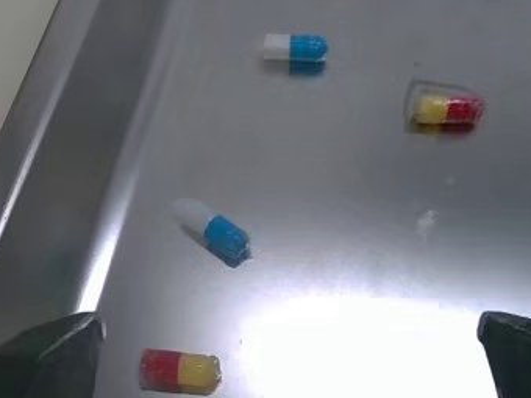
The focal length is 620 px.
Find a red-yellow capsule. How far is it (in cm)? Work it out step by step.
Location: (180, 369)
Edge pixels: (139, 368), (221, 376)
Size in pixels = sqrt((221 - 139)**2 + (376 - 368)**2) = 82 px
True size ~ 2.1 cm
Distance from the camera = focal length * true size / size in pixels = 620 * 2.1 / 82 = 15.9 cm
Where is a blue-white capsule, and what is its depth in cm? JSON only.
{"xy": [213, 231], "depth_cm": 16.7}
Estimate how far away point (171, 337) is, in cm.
16.0
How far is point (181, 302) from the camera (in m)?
0.164
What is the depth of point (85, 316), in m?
0.102
